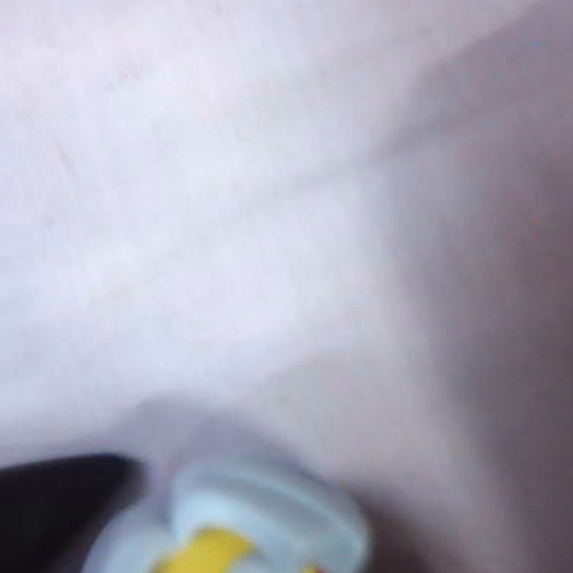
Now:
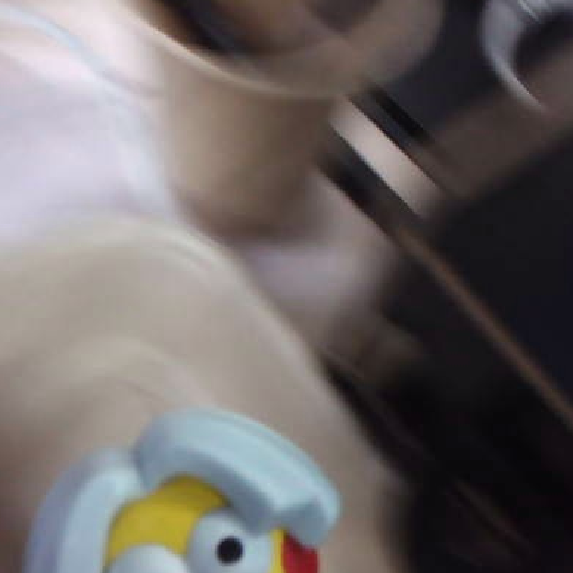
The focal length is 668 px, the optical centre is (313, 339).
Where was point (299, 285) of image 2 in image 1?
out of view
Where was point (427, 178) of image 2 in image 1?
out of view
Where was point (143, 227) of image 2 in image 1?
out of view
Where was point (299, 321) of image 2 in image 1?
out of view
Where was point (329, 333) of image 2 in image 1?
out of view
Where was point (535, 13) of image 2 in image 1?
out of view
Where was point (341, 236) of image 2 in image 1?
out of view
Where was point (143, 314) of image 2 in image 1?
out of view
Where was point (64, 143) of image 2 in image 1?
out of view
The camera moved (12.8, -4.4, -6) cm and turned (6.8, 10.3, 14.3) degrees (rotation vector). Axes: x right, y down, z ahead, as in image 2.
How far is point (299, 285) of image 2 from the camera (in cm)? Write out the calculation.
Match in image 1: out of view, so can't triangulate
Depth by eye ≈ 23.2 cm
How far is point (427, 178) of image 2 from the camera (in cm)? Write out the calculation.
Match in image 1: out of view, so can't triangulate
Depth by eye ≈ 25.6 cm
